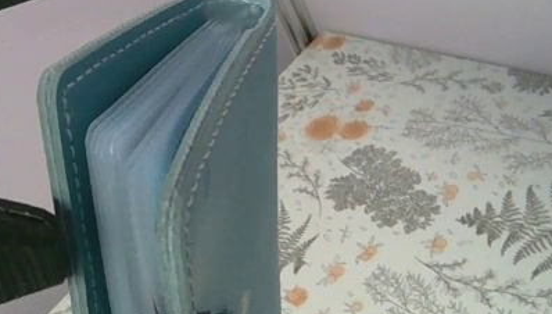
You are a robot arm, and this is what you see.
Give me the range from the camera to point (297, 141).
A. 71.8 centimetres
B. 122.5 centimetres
A. 71.8 centimetres
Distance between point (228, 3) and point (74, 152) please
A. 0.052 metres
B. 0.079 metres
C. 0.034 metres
A. 0.052 metres
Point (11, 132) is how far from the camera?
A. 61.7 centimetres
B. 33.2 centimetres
A. 61.7 centimetres
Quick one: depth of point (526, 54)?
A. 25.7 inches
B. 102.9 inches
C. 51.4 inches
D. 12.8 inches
A. 25.7 inches
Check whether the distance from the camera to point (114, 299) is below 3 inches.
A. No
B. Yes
A. No
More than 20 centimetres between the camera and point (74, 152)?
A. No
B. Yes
A. No
